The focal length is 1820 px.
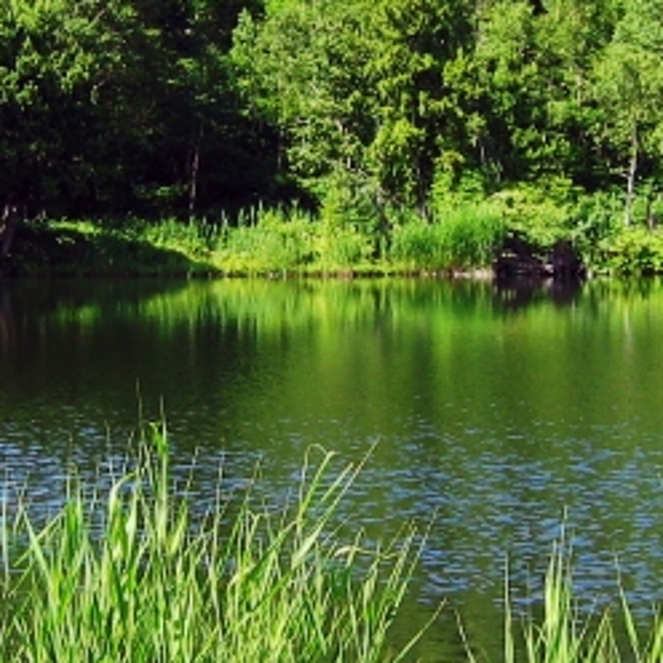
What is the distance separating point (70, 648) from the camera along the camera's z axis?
6943mm

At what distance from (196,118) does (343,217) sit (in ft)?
23.8

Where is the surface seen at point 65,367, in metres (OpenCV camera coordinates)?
(-4.74, 0.64, 32.32)

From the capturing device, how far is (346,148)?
183 ft

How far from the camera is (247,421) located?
27214 mm

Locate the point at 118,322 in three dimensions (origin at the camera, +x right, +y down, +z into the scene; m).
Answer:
(-4.72, -0.21, 40.23)

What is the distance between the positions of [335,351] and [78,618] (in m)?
28.9

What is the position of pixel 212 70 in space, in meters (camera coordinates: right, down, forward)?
(-4.03, -8.84, 61.17)

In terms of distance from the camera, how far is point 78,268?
53135 millimetres

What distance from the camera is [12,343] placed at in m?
35.9

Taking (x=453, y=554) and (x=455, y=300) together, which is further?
(x=455, y=300)

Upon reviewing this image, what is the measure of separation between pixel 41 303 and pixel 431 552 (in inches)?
1033

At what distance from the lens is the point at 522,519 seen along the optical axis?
68.6 ft

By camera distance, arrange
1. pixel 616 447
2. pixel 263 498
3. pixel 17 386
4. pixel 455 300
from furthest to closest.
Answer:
1. pixel 455 300
2. pixel 17 386
3. pixel 616 447
4. pixel 263 498

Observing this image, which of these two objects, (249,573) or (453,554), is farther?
(453,554)

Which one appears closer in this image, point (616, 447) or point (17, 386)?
point (616, 447)

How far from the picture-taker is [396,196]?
55600mm

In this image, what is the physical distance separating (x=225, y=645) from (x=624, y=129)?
50.9 metres

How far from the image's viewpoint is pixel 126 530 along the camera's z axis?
7.18 metres

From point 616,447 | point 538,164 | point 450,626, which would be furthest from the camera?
point 538,164

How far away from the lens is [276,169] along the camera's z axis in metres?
60.7

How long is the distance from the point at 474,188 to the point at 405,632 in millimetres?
40131

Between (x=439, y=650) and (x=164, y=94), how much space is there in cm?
4468
